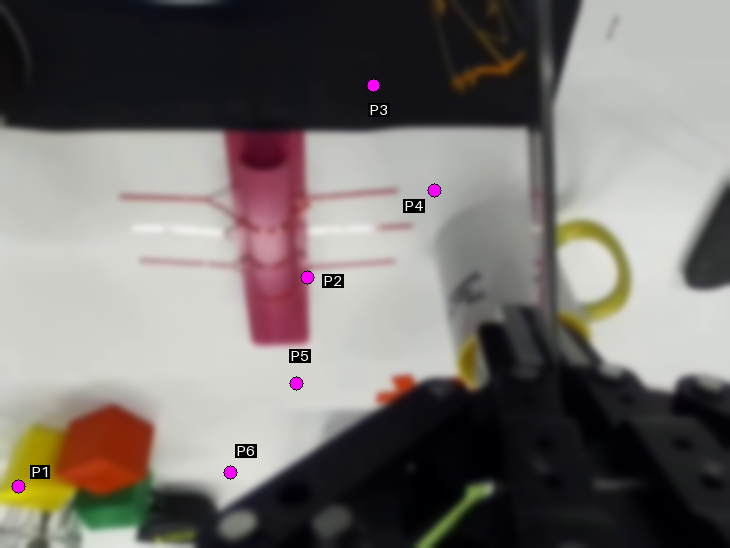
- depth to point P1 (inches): 20
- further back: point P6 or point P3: point P6
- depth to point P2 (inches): 17
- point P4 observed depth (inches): 15
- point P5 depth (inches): 20
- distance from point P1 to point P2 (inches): 12
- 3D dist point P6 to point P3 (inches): 18
